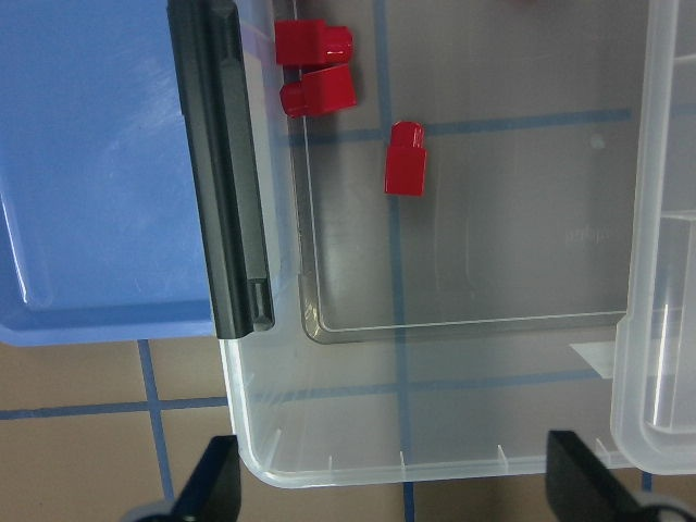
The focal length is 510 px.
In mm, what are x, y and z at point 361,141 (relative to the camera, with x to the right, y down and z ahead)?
(4, -102, 439)

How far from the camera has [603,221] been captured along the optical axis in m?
0.457

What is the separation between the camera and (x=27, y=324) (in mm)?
458

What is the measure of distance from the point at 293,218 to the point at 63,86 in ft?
0.729

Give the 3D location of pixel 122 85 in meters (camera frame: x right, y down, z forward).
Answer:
(-0.198, -0.148, 0.429)

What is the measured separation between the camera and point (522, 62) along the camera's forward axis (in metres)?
0.424

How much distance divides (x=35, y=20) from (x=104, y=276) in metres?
0.222

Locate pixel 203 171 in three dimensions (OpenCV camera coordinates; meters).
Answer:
(-0.079, -0.046, 0.264)

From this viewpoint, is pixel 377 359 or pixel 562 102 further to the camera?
pixel 377 359

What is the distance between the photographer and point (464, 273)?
0.469 metres

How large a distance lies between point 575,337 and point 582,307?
0.099 feet

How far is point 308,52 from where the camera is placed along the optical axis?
0.394 metres

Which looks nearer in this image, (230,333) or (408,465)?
(230,333)

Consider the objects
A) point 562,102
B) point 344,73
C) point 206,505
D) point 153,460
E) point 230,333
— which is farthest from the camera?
point 153,460

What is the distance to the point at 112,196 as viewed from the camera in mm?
453

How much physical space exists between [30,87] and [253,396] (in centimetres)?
33.3

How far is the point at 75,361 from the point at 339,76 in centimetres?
36.4

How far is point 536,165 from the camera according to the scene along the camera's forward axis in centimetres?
44.6

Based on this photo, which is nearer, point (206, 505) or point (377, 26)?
point (206, 505)

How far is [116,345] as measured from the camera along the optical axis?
1.587 feet

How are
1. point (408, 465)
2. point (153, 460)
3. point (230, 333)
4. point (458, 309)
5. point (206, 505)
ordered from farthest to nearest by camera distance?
1. point (153, 460)
2. point (458, 309)
3. point (408, 465)
4. point (230, 333)
5. point (206, 505)

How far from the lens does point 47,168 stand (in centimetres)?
44.6

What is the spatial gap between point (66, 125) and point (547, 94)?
41.3 cm
